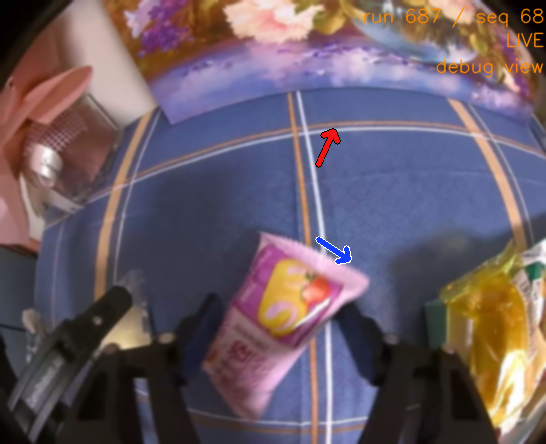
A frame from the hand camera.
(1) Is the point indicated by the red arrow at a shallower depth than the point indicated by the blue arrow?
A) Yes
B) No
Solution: B)
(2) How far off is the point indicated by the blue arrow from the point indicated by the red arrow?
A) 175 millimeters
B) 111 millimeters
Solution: B)
